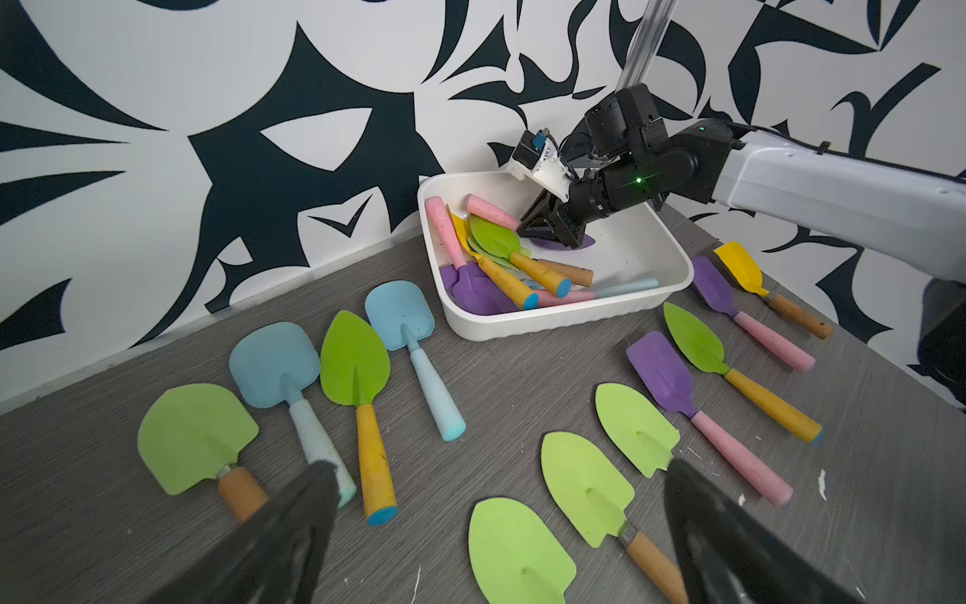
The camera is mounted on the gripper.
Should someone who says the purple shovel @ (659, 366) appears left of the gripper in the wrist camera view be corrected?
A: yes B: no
A
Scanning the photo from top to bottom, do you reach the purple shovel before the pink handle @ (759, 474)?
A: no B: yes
B
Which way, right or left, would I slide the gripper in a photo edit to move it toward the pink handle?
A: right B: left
A
